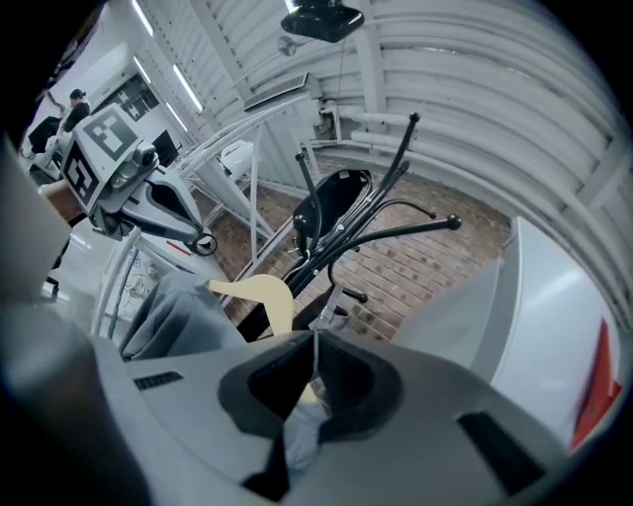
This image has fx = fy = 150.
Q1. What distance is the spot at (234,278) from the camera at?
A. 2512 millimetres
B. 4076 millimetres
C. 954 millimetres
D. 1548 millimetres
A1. C

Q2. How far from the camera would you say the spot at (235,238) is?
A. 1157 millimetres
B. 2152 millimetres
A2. A

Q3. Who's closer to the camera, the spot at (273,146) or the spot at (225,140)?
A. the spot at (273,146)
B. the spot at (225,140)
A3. B

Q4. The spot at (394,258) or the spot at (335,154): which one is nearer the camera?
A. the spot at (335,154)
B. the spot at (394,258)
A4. B

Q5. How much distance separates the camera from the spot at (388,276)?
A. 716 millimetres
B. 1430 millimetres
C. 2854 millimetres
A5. A

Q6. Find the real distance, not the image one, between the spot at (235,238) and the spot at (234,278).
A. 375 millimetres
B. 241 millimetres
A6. A

